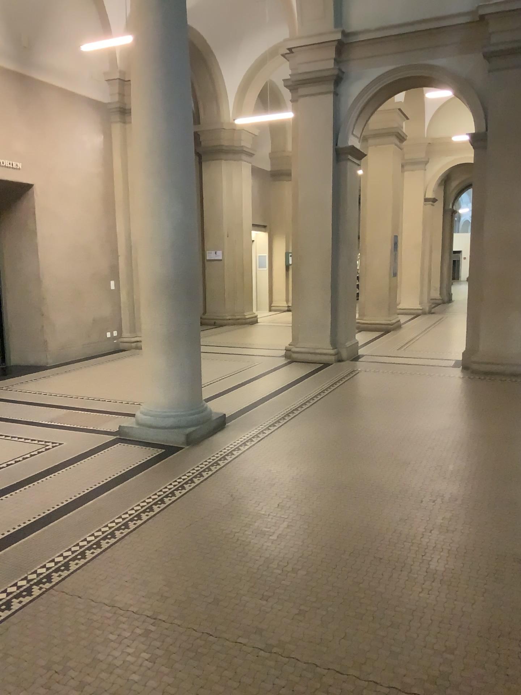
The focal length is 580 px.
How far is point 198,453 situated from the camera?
4.68 meters

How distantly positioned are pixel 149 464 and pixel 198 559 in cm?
152

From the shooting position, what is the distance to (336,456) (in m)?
4.52

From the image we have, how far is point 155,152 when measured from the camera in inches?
193

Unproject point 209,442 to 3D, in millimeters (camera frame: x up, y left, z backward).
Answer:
(-879, 432, -4934)

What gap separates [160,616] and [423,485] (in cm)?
208

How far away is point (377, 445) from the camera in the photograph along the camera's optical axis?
15.5ft

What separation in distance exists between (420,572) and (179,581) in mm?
1193

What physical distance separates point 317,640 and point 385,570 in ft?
2.16

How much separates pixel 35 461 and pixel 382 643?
120 inches

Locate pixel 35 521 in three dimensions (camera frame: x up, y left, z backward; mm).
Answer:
(-1084, 1340, -3445)

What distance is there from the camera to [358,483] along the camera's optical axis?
3973 mm

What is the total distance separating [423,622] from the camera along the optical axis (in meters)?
2.48

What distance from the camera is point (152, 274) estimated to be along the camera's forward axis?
4934 mm

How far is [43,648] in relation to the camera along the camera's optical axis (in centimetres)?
233

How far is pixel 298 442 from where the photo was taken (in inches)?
192

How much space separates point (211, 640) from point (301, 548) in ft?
2.79

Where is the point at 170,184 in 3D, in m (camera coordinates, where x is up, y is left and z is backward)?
(1.34, 0.76, -4.97)
